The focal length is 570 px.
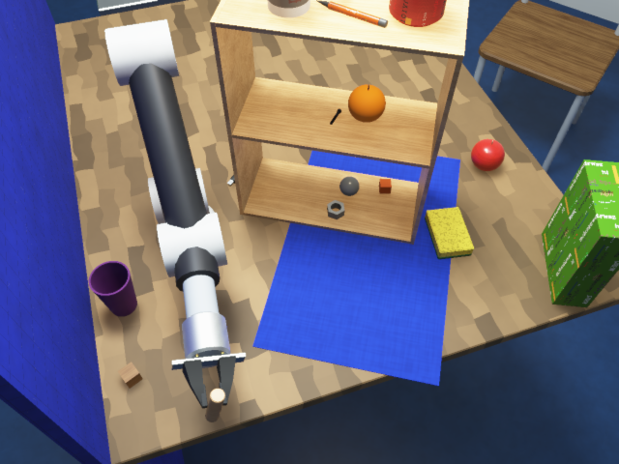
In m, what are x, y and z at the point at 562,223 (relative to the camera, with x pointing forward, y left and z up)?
(1.014, -0.447, 0.015)

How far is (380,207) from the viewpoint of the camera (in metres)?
1.144

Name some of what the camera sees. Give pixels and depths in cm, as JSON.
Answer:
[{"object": "pen", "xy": [355, 14], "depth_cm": 78.5}, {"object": "box", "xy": [584, 236], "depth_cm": 91.4}, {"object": "block", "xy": [130, 375], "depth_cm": 92.1}, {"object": "nut", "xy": [336, 206], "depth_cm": 113.7}]

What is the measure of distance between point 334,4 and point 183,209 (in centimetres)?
36.7

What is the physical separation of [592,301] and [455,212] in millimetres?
288

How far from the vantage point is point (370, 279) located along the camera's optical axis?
3.459 ft

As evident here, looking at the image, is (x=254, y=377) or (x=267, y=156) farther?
(x=267, y=156)

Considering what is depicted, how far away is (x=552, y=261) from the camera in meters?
1.043

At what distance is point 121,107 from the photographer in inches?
52.11

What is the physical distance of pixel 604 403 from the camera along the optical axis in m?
1.830

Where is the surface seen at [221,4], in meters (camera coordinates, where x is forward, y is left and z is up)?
(0.812, 0.124, 0.323)

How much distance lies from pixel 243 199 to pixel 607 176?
0.640 metres

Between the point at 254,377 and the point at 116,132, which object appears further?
the point at 116,132

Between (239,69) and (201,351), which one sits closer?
(201,351)

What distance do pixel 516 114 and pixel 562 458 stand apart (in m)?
1.513

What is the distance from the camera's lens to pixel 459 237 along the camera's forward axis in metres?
1.080

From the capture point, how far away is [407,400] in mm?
1834

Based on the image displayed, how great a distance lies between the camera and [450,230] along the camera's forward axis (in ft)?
3.574
